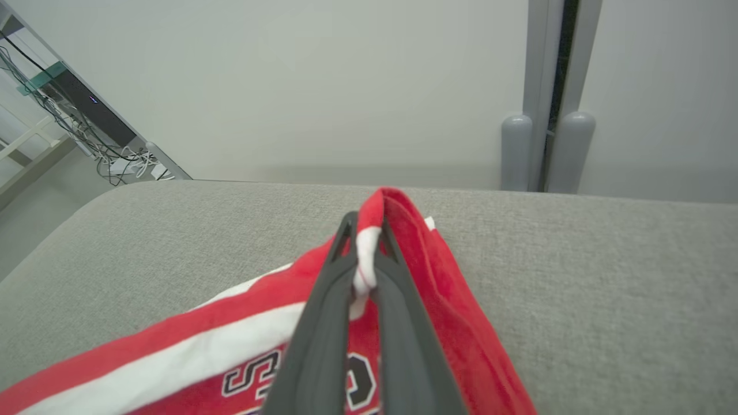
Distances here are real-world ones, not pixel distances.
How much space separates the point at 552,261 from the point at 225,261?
211 mm

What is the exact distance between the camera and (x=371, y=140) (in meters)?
0.518

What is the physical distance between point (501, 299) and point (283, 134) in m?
0.560

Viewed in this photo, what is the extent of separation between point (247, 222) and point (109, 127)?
5.950 feet

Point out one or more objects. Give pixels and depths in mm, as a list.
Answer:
- grey vertical post [542,98]: 365 mm

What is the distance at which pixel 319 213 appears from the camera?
0.221 metres

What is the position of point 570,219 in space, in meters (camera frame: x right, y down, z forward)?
(0.116, 0.009, 0.158)

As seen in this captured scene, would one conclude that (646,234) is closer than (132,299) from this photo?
Yes

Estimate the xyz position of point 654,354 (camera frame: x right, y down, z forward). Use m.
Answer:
(0.109, 0.057, 0.101)

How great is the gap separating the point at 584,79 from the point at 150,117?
94.1 centimetres

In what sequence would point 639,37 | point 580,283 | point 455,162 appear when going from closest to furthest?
point 580,283 → point 639,37 → point 455,162

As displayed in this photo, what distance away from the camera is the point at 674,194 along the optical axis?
0.389 meters

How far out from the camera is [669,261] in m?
0.124

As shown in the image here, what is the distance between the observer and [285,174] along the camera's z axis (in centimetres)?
72.2

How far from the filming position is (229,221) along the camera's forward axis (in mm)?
247

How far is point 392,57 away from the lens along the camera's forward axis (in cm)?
38.7

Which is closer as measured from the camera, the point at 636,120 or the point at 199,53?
the point at 636,120

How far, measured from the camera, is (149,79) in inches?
24.34
